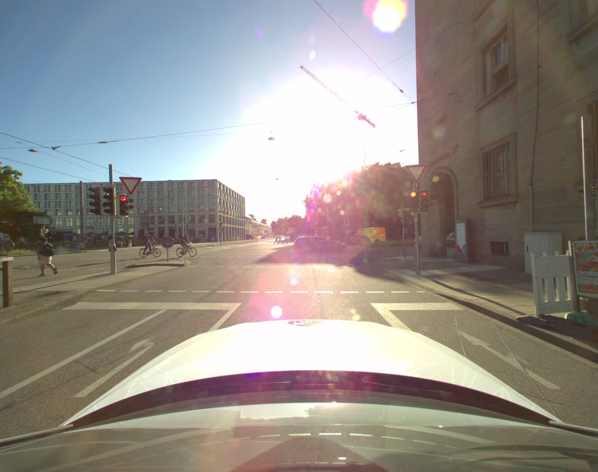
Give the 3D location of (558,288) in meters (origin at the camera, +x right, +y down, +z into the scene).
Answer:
(4.21, 0.87, 3.68)

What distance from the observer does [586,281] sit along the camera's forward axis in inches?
137

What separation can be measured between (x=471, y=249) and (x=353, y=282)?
6.39 meters

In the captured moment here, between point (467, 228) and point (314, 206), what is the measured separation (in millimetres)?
39914

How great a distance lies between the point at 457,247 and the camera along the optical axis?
34.6 feet

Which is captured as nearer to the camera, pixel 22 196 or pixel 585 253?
pixel 585 253

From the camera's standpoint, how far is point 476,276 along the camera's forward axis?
7.28 m

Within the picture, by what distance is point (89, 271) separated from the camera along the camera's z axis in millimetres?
10663

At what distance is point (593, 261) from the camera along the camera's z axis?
346 cm

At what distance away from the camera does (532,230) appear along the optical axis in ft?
24.0

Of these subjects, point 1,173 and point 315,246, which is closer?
point 315,246

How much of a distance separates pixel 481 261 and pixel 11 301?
48.2ft

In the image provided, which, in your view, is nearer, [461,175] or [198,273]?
[198,273]

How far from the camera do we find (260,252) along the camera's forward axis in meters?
21.1

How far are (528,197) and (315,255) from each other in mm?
12547

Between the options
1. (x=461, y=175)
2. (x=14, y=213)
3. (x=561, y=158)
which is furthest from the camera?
(x=14, y=213)

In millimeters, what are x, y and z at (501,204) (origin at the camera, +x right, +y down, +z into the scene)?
(7485, -1131, 8440)

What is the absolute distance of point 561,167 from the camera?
21.2ft

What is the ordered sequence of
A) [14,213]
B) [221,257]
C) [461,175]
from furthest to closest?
[14,213], [221,257], [461,175]

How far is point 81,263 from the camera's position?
1463 centimetres

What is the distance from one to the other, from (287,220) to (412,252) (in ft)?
199

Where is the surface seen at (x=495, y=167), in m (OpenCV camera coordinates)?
(7.49, -2.58, 8.73)

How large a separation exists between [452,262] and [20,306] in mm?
14052
